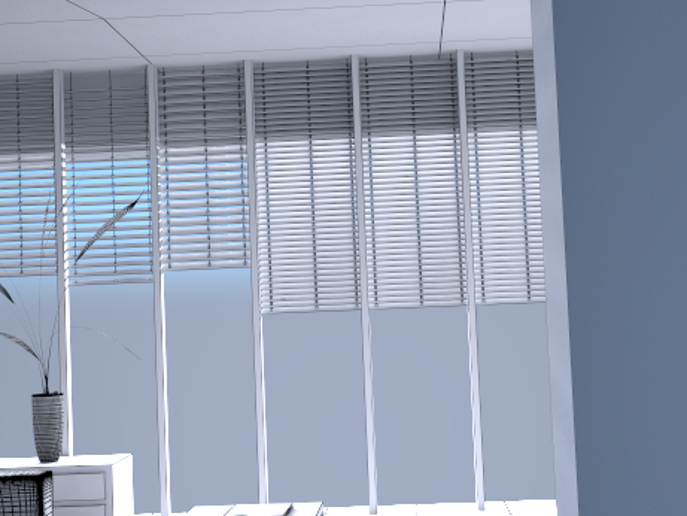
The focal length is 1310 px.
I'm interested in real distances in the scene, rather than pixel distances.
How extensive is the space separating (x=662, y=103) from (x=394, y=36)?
19.2 ft

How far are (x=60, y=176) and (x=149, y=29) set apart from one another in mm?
1547

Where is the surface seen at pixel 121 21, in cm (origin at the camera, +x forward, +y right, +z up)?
(758, -128, 137)

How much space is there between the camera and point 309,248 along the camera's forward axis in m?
8.89

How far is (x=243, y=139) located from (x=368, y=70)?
0.97 metres

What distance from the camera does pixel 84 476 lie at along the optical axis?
818 centimetres

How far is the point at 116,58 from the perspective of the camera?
865 cm

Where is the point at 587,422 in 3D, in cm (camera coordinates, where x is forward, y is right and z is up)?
(251, 47, -31)

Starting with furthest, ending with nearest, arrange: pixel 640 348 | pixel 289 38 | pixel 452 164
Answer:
pixel 452 164 > pixel 289 38 > pixel 640 348

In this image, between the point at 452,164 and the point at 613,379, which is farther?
the point at 452,164

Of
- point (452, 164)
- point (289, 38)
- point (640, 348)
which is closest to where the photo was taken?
point (640, 348)

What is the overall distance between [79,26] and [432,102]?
250 cm

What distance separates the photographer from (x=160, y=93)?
898cm

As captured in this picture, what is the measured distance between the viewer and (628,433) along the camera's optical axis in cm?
251

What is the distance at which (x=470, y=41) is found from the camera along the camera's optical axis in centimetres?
851

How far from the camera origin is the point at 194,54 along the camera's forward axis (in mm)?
8600

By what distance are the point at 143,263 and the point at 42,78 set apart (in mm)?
1534

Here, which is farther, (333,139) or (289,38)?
(333,139)

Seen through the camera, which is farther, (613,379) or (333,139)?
(333,139)

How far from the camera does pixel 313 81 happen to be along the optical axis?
8.92 metres

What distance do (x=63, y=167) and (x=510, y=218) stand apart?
3.04 m

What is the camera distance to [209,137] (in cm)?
916

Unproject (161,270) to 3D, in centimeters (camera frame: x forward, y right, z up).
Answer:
(885, -122, -8)
